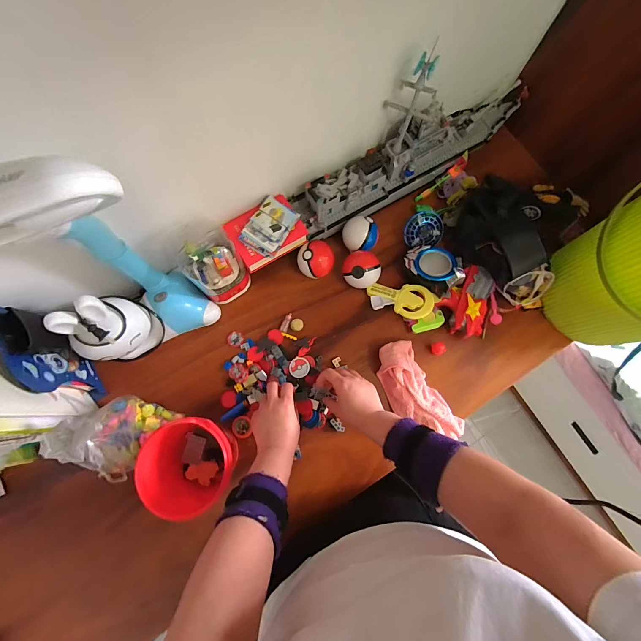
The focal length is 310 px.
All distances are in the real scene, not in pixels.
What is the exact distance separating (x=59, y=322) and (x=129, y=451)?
0.243 m

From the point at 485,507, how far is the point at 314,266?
0.467 meters

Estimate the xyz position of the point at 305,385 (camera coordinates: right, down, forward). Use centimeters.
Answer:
(-3.0, 12.6, 61.1)

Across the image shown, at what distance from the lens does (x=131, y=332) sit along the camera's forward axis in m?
0.535

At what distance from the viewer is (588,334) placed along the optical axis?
0.607 m

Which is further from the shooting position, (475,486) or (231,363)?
(231,363)

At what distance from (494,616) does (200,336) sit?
1.924ft

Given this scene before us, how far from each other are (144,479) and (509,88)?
103.3cm

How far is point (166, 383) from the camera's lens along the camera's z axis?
2.027 ft

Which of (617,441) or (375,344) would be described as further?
(617,441)

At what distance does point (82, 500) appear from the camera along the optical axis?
62.0 centimetres

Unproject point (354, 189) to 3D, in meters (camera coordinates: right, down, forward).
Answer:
(0.067, -0.258, 0.621)

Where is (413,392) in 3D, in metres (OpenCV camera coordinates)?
(0.170, 0.132, 0.577)

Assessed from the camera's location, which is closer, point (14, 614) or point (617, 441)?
point (14, 614)

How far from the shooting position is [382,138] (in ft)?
2.085

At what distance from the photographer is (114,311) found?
1.678 feet

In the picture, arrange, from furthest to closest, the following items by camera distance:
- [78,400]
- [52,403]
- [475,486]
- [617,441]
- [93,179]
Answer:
[617,441]
[78,400]
[52,403]
[475,486]
[93,179]

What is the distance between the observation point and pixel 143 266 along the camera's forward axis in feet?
1.671

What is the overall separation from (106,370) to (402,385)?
565 mm

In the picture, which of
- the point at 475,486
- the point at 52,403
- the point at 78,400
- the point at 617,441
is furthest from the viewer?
the point at 617,441

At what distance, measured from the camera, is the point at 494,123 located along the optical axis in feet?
2.298

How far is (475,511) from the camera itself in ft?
1.158

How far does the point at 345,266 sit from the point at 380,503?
16.61 inches
